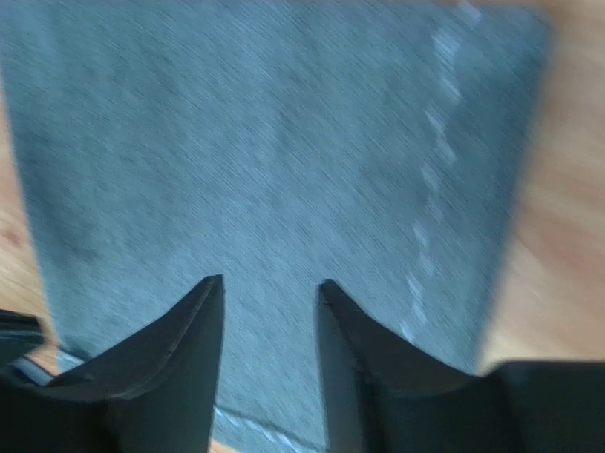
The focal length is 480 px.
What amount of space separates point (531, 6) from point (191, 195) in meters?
0.16

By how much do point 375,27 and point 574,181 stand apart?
0.09 meters

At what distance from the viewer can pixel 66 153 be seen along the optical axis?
26.5 cm

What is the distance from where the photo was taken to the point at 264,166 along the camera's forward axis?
8.34 inches

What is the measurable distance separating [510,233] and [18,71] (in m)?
0.26

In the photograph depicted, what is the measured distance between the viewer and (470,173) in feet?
0.58

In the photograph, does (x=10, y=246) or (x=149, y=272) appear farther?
(x=10, y=246)

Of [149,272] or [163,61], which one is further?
[149,272]

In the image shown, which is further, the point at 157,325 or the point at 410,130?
the point at 410,130

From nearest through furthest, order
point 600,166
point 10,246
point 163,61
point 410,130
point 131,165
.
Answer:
point 600,166
point 410,130
point 163,61
point 131,165
point 10,246

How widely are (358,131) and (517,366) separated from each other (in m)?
0.16

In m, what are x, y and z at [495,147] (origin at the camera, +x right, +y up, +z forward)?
(0.066, 0.027, 0.169)

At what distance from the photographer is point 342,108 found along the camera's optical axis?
187mm

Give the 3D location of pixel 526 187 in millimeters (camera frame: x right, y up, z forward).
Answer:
(77, 13, 170)

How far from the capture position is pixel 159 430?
0.06m

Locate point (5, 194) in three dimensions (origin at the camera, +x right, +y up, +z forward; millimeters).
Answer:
(-199, 21, 306)

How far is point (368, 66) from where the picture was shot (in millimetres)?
177

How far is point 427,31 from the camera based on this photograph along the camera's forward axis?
16.5cm

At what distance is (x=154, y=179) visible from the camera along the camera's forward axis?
0.24m

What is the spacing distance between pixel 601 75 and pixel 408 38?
0.06 metres

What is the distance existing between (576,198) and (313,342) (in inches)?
5.16

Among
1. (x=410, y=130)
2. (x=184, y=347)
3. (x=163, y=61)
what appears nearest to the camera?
(x=184, y=347)

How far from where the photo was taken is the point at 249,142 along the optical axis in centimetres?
21.1
